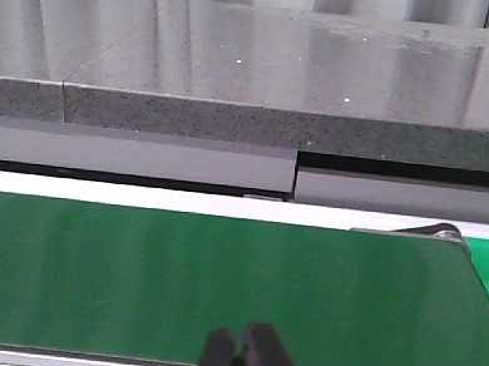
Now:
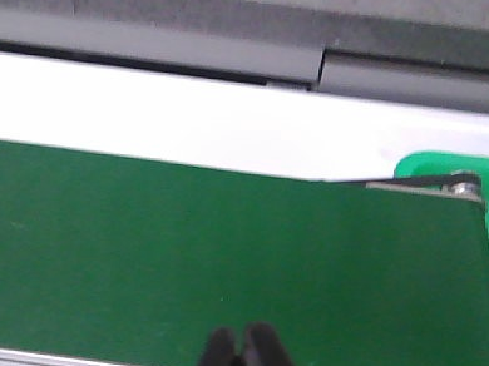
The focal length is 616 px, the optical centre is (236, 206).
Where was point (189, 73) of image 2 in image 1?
[170, 184]
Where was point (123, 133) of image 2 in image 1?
hidden
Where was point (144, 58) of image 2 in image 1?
[127, 169]
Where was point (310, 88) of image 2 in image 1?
[285, 199]
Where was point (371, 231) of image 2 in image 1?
[359, 260]
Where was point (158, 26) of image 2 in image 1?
[142, 134]
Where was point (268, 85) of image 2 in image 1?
[246, 196]
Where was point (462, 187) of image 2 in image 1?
[443, 233]
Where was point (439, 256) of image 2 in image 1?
[431, 280]
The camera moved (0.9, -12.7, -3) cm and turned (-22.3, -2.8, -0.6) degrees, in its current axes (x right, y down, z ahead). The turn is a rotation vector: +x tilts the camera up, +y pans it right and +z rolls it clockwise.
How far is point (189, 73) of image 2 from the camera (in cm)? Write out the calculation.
Match in image 1: (170, 184)
Lens distortion: small
Corrected for the turn = (170, 184) rotated by (22.3, 2.8, 0.6) degrees = (197, -73)
Shift in y = -73 - 73 = -146 px
Pixels from centre = -73 - 206 = -279 px
Depth = (focal length * move down - pixels from centre * move ahead) / shift = (616 * (-12.7) - (-279) * (-3)) / (-146) = (-7823.2 - 837) / (-146) = -8660.2 / (-146) = 59.3 cm
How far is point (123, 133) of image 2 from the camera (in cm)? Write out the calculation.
Match in image 1: hidden, so can't triangulate
Estimated depth ~ 52.8 cm
